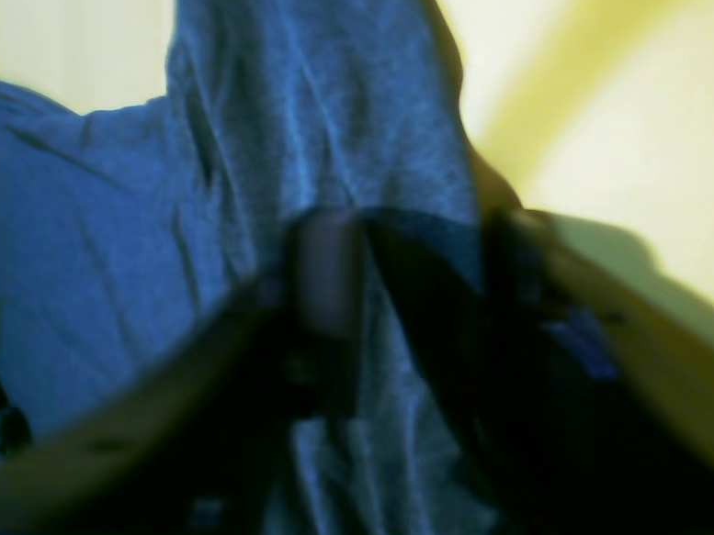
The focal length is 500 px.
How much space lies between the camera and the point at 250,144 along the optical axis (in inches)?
6.40

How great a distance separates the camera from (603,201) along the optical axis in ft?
0.352

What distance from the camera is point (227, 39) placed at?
163 millimetres

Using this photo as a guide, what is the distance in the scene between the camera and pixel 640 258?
0.339 ft
